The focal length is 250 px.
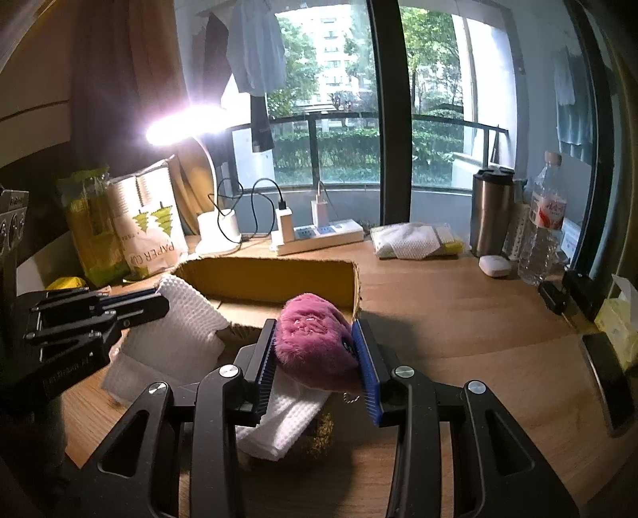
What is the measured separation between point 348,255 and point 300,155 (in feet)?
1.072

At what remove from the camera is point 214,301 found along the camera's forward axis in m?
0.354

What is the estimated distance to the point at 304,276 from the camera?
0.324 meters

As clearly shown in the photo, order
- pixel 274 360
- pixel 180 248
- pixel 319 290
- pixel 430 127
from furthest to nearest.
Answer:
pixel 430 127 → pixel 180 248 → pixel 319 290 → pixel 274 360

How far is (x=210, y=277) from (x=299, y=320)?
292 mm

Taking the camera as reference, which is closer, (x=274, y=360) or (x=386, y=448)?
(x=274, y=360)

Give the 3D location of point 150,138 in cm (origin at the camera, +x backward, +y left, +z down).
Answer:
(-32.6, 29.4, -21.7)

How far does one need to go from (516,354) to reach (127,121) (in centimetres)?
85.8

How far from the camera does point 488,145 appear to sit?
1.564 metres

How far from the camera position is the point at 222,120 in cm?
35.6

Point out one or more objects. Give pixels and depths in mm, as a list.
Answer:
- folded white cloth (287, 422): 151 mm

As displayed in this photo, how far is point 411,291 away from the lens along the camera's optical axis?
13.72 inches

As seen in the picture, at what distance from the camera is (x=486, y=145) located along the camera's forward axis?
61.58 inches

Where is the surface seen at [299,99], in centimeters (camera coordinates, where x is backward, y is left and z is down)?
(-54.2, 4.2, -42.0)

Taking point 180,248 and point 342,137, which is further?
point 342,137

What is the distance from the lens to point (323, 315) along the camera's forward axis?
0.376 feet

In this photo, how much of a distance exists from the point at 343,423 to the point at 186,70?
72.3 cm

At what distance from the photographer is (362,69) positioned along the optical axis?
47.5cm
